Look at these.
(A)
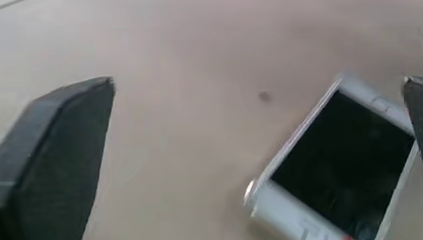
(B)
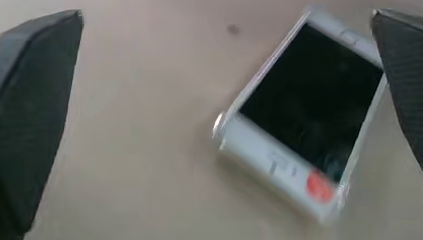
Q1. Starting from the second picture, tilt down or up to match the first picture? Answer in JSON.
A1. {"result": "up"}

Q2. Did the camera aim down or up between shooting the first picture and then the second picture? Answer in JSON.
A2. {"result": "down"}

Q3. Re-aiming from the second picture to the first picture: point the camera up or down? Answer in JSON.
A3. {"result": "up"}

